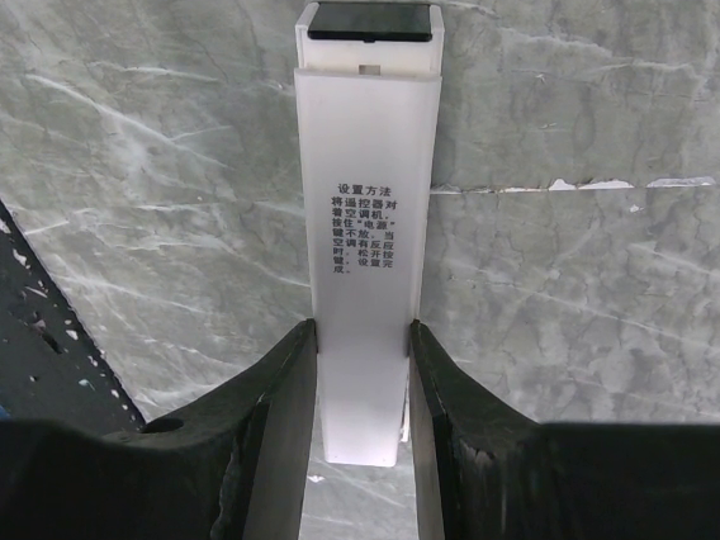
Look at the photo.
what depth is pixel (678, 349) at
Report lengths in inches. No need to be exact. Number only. 7
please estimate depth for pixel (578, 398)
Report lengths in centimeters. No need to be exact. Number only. 20
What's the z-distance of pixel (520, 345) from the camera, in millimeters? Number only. 184
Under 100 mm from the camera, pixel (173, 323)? No
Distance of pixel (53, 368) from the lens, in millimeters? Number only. 212
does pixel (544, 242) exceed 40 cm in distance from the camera No
